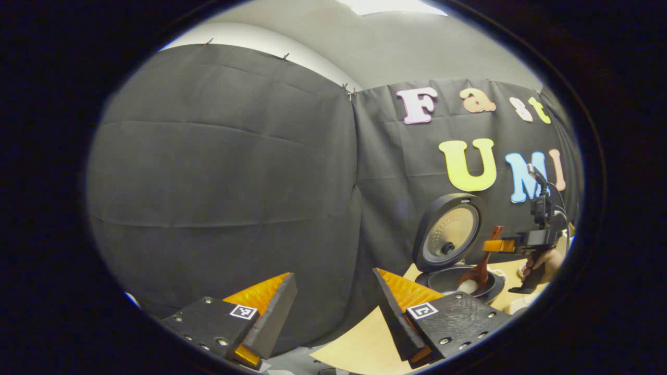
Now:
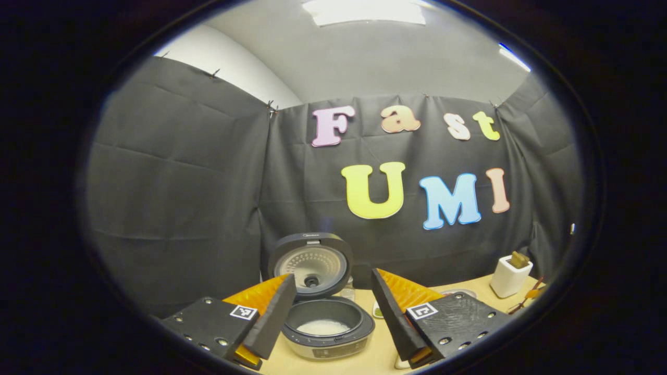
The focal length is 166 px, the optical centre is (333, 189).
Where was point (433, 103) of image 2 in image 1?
[497, 87]
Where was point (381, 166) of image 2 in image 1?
[474, 142]
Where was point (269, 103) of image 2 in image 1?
[343, 86]
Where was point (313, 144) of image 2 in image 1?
[406, 121]
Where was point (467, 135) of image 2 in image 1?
[530, 117]
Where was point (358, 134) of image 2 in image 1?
[445, 113]
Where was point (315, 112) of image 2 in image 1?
[398, 93]
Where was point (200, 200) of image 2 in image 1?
[301, 177]
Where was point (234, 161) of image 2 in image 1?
[330, 138]
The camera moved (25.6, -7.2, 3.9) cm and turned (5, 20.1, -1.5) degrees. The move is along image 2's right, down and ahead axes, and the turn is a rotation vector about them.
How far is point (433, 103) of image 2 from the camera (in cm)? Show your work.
Match in image 1: (497, 87)
Lens distortion: too large to triangulate
Depth ≈ 89.4 cm
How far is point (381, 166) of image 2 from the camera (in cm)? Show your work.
Match in image 1: (474, 142)
Lens distortion: too large to triangulate
Depth ≈ 85.2 cm
